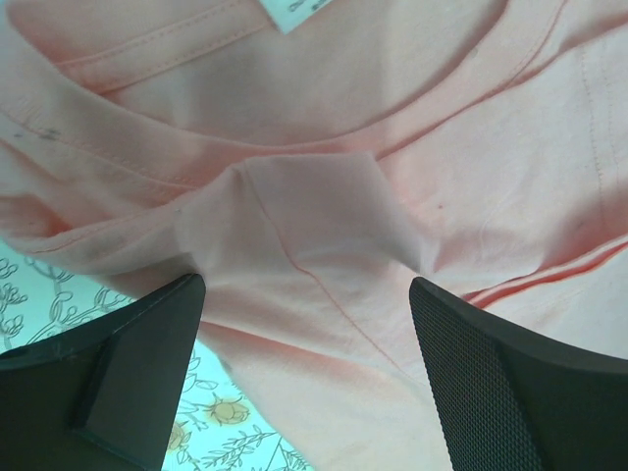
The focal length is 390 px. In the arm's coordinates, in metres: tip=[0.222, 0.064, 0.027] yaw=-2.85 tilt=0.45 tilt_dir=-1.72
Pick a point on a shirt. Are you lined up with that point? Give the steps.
Shirt: at (324, 226)
Where the gripper would land: (301, 282)
Error right in the picture ~ 0.008 m
Error up in the picture ~ 0.024 m
Picture right, in the arm's axes = (cos(yaw), sin(yaw)) = (cos(-2.85), sin(-2.85)) = (-0.958, -0.287)
Picture up, in the arm's axes = (-sin(yaw), cos(yaw)) = (0.287, -0.958)
Move = error right * picture right + error up * picture up = 0.008 * (-0.958, -0.287) + 0.024 * (0.287, -0.958) = (-0.001, -0.025) m
Target = tip + move = (0.222, 0.064) + (-0.001, -0.025) = (0.221, 0.039) m
Length of the move = sqrt((-0.001)**2 + (-0.025)**2) = 0.025 m
Lined up (within 0.02 m)? 0.025 >= 0.02, so no
